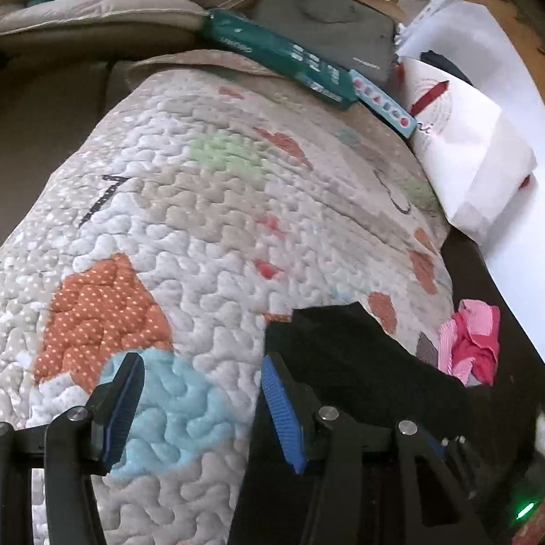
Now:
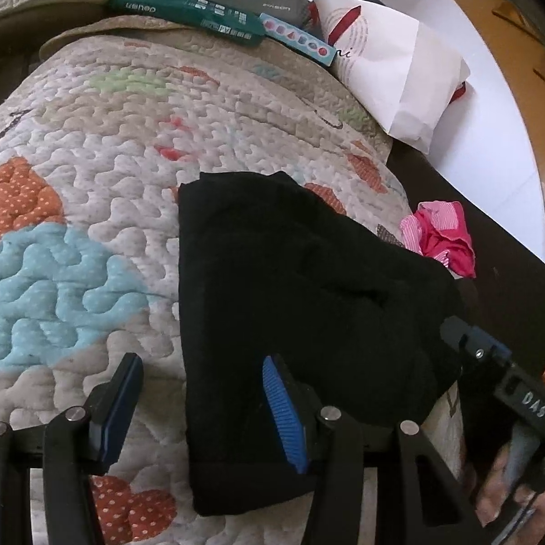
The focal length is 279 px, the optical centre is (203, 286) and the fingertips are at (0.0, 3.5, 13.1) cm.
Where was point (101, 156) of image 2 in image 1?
[206, 271]
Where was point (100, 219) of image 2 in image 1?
[204, 350]
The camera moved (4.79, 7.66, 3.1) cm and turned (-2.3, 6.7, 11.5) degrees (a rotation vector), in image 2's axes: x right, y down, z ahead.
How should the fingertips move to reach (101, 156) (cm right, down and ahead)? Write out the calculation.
Match in image 1: (206, 271)
Lens distortion: too large to triangulate
Depth: about 17.7 cm
Right of the camera: about -7.4 cm
Down from the camera: about -9.4 cm
From the fingertips = (right, down, depth) - fingertips = (-7.4, -9.4, 17.7) - (0.0, 3.5, 13.1) = (-7.4, -12.9, 4.6) cm
Between the fingers? no
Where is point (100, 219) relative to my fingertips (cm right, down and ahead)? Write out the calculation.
Match in image 1: (204, 350)
Lens distortion: small
Corrected for the turn = (204, 350) rotated by (2.3, -6.7, -11.5) degrees = (183, 340)
Shift in y = 340 - 219 = 121 px
Pixels from centre = 340 - 286 = 54 px
Depth = (focal length * move down - pixels from centre * move ahead) / shift = (279 * 7.66 - 54 * 3.1) / 121 = (2137.14 - 167.4) / 121 = 1969.74 / 121 = 16.3 cm
Right of the camera: about -6.4 cm
Down from the camera: about -4.2 cm
From the fingertips = (right, down, depth) - fingertips = (-6.4, -4.2, 16.3) - (0.0, 3.5, 13.1) = (-6.4, -7.7, 3.2) cm
Between the fingers? no
